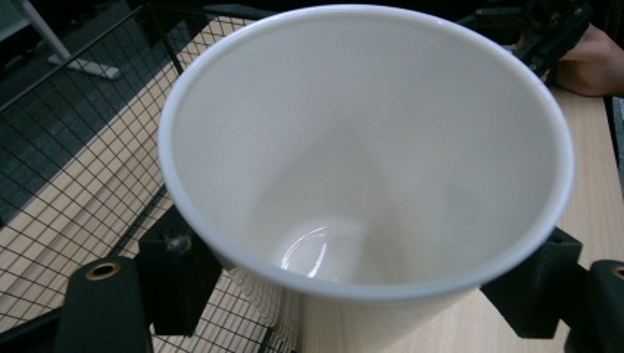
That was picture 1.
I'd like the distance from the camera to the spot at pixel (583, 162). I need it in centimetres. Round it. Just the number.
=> 33
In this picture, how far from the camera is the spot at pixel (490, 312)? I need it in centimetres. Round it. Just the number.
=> 26
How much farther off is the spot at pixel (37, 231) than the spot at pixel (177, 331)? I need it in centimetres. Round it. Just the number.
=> 27
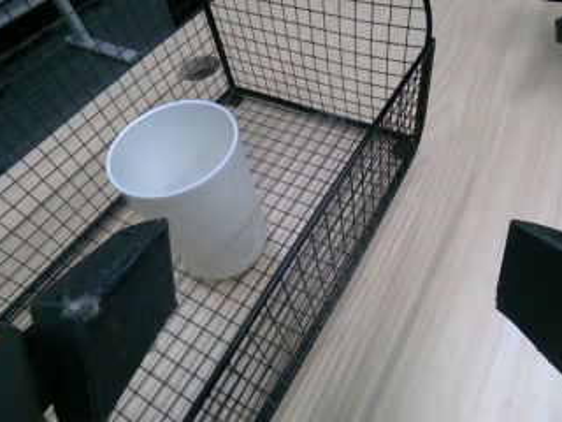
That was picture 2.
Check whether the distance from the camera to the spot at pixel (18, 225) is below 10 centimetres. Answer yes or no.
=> No
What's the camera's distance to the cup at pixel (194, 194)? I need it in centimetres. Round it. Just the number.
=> 19
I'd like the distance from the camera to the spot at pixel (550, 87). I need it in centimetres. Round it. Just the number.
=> 34
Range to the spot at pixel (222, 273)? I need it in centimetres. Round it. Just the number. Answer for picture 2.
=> 26
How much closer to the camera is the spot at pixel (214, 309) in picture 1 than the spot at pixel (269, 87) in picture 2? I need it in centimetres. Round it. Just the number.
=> 13
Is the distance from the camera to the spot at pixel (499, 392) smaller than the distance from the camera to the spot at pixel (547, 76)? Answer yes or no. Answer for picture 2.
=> Yes
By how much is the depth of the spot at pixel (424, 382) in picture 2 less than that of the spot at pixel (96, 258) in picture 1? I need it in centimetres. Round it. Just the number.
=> 10
